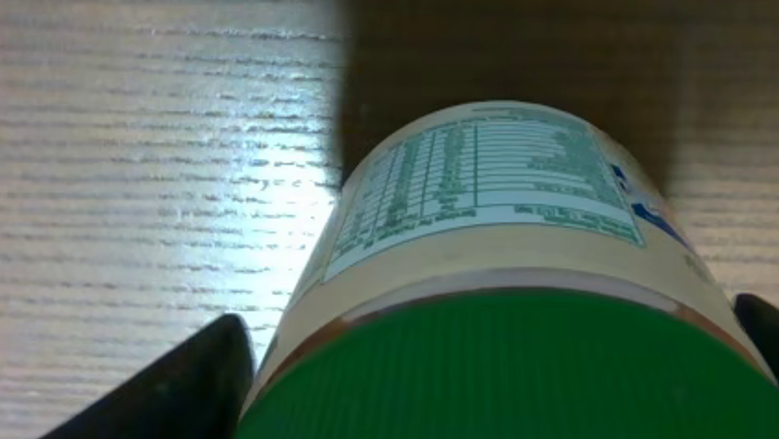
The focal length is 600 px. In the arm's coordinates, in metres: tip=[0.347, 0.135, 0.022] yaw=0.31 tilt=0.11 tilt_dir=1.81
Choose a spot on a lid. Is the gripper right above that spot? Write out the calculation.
Lid: pixel (528, 380)
Going straight down, the gripper lands at: (474, 254)
Offset right in the picture ≈ 0.005 m
Offset up in the picture ≈ 0.026 m, after correcting for the viewing angle (in raw pixels, the point is below the landing spot)
Picture right, in the arm's axes = (cos(yaw), sin(yaw)) = (cos(0.31), sin(0.31)) = (0.952, 0.305)
Picture up, in the arm's axes = (-sin(yaw), cos(yaw)) = (-0.305, 0.952)
Move = offset right · picture right + offset up · picture up = 0.005 · (0.952, 0.305) + 0.026 · (-0.305, 0.952) = (-0.003, 0.026) m
New position = tip + move = (0.347, 0.135) + (-0.003, 0.026) = (0.344, 0.161) m
Distance to move = √((-0.003)² + 0.026²) = 0.026 m
Lined up (within 0.02 m)? 0.026 ≥ 0.02, so no
